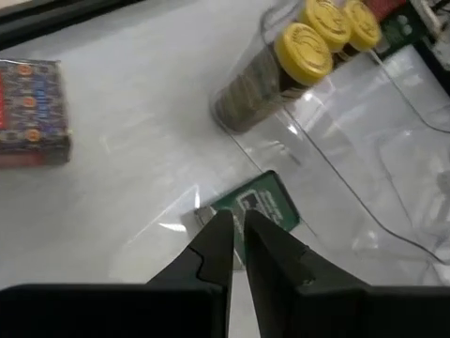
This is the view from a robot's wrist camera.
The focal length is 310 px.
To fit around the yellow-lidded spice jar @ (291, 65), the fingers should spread 0.05 m.
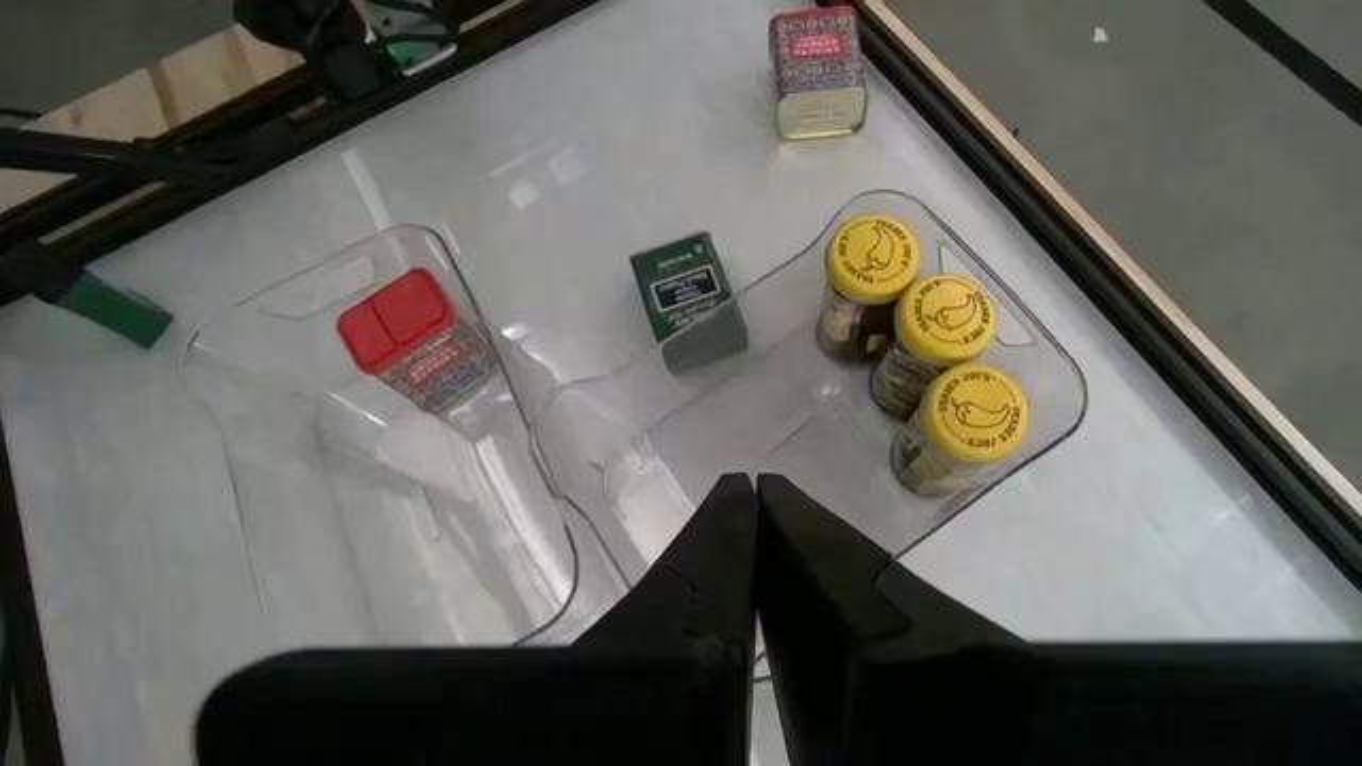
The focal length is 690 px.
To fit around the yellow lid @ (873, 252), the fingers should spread 0.05 m.
